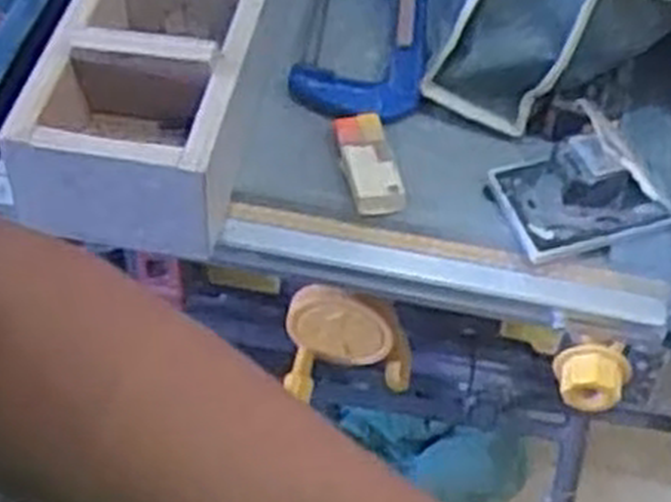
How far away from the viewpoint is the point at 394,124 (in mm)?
855

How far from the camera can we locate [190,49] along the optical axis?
740 mm

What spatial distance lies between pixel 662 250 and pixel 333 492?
531 mm

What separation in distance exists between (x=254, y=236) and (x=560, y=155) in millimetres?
233

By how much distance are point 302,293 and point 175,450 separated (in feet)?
1.861

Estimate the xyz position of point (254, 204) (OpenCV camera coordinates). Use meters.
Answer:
(-0.061, -0.036, 0.802)

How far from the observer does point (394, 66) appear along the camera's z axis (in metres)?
0.876

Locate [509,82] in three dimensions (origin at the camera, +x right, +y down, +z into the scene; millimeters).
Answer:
(134, -130, 815)

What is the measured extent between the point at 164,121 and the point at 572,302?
1.100ft

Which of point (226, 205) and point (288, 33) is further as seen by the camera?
point (288, 33)

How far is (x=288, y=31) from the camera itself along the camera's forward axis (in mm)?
928

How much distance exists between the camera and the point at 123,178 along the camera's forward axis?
71.1cm

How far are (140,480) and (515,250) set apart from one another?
486mm

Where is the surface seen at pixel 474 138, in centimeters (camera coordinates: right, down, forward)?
(11.1, -8.9, 84.5)

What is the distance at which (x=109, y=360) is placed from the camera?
355 millimetres

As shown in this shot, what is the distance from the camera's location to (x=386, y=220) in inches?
31.09

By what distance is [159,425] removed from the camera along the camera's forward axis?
34.0 cm

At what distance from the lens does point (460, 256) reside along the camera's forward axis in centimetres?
78.1

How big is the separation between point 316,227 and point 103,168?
0.171m
